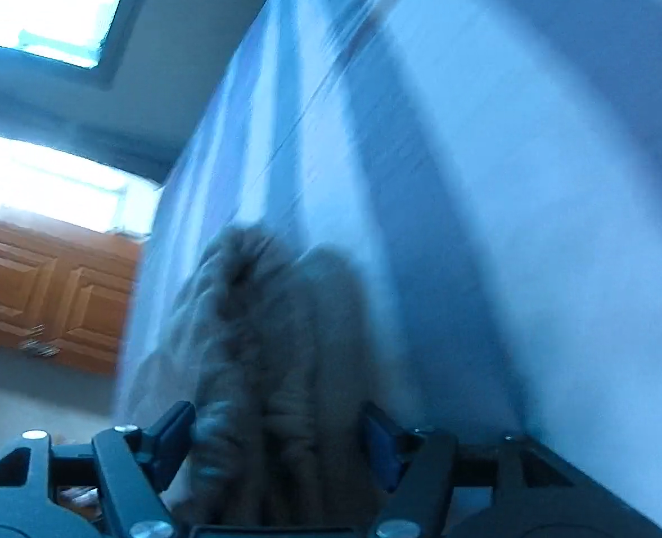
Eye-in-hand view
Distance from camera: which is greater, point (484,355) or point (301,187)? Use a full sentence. Of the two, point (484,355) and point (301,187), the farther is point (301,187).
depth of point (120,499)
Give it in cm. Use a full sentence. From the viewpoint of this photo, point (120,499) is 5.7 centimeters away.
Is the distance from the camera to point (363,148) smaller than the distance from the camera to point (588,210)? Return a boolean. False
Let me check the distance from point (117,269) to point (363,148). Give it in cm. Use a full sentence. The distance separating point (117,269) and point (363,148) is roughly 247.9 centimeters.
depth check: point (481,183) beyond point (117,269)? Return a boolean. False
